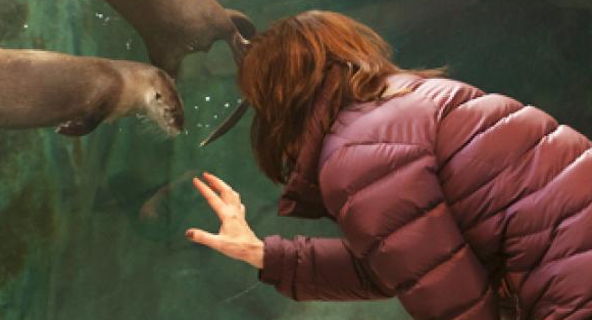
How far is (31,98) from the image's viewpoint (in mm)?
2678

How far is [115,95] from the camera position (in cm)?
282

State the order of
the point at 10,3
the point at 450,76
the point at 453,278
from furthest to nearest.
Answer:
the point at 450,76 > the point at 10,3 > the point at 453,278

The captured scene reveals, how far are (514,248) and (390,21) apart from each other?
3.87ft

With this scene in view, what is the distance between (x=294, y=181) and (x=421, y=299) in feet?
0.95

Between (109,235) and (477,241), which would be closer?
(477,241)

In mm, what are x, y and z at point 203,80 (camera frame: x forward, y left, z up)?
(2938, 198, 171)

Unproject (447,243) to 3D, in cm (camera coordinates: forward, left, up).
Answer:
(218, -24, -13)

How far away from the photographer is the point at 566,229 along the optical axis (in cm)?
225

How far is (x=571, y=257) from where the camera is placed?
2.24 meters

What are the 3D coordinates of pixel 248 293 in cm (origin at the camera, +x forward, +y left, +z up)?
(319, 11, -31)

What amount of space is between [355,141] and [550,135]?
0.35m

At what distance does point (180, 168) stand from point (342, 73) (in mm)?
791

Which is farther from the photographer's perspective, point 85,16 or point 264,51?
point 85,16

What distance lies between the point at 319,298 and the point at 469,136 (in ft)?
1.67

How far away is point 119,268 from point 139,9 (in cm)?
56

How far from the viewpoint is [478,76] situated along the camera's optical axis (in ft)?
11.7

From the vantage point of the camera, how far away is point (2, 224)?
107 inches

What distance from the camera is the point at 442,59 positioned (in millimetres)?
3466

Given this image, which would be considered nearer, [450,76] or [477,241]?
[477,241]

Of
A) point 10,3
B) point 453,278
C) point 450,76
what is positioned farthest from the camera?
point 450,76

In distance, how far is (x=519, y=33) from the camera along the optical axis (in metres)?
3.64

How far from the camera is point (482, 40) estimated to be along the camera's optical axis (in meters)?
3.54
